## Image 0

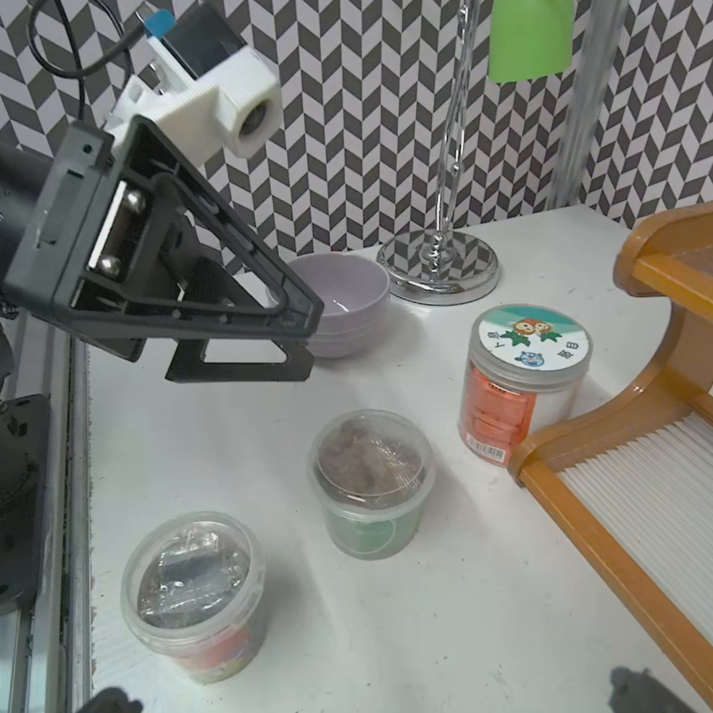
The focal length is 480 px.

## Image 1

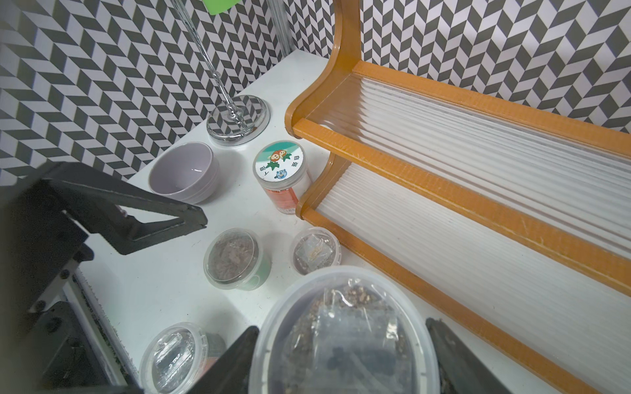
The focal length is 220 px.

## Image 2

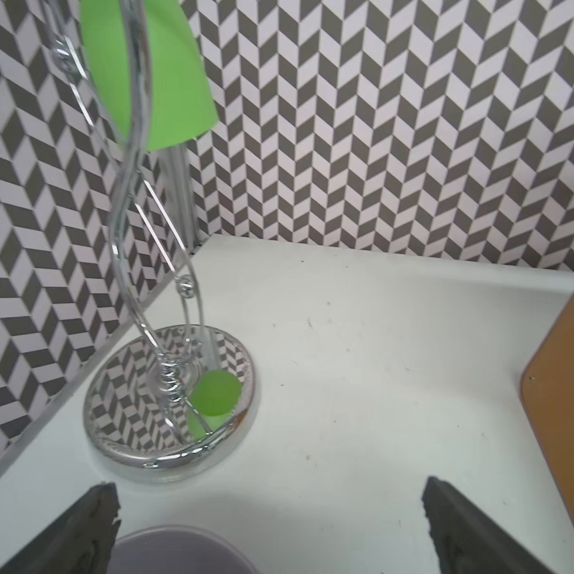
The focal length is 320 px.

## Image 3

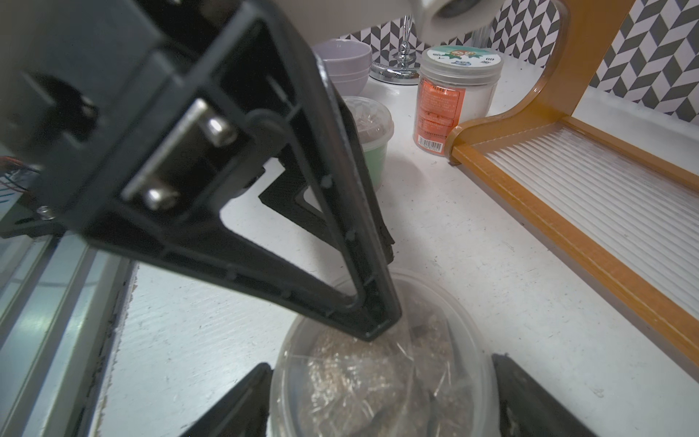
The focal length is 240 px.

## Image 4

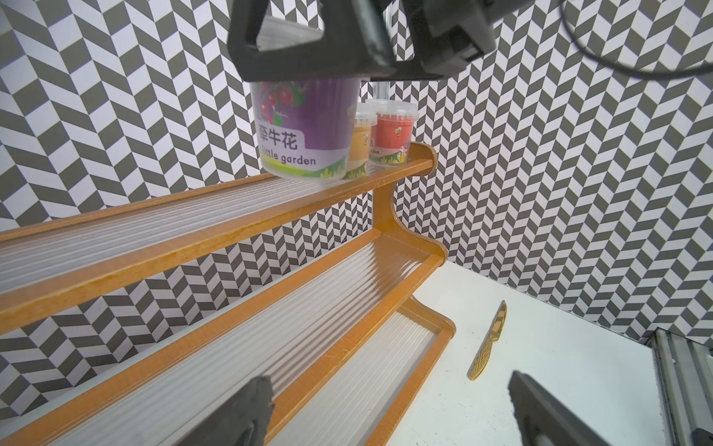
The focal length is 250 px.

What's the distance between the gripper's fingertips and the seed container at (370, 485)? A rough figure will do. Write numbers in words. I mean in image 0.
one hundred ninety-one millimetres

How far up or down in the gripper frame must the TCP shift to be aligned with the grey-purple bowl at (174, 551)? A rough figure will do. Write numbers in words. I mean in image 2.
down ninety-one millimetres

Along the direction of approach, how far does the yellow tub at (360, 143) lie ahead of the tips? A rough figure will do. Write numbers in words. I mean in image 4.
one hundred ninety-eight millimetres

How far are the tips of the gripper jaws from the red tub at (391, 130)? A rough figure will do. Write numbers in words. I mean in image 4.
two hundred fifty-four millimetres

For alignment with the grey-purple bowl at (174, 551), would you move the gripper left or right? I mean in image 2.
left

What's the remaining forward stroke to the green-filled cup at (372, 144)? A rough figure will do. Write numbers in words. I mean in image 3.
one hundred forty-five millimetres

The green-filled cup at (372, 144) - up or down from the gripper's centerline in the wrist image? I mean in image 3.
up

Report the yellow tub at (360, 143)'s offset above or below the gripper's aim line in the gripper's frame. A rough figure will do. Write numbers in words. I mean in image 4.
up fifty-four millimetres

